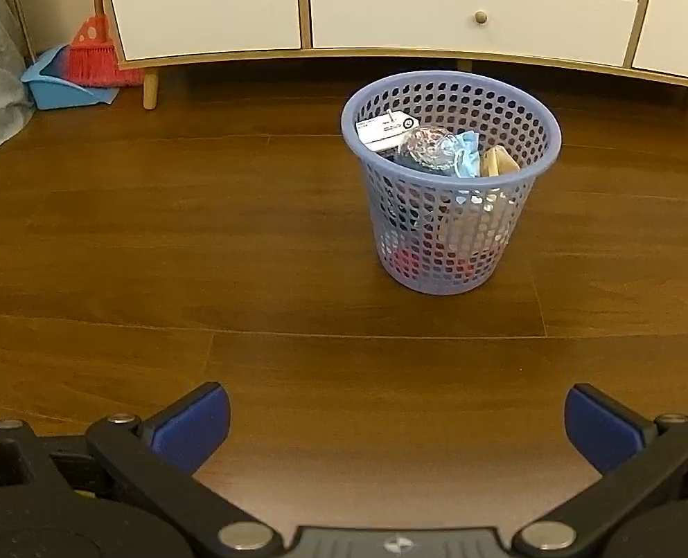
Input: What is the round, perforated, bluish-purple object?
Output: It is a plastic basket that is being used to hold waste.
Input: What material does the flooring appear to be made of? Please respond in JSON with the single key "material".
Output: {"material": "wood"}
Input: I want to know how far the floor at (133,266) is from the trash basket at (452,191). (in m)
Output: 0.46
Input: Identify the one closer to the camera: the trash basket at (452,191) or the floor at (133,266).
Output: trash basket
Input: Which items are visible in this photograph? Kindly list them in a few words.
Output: Basket with discarded items, cabinet, red brush, blue dustpan, gripper, floor
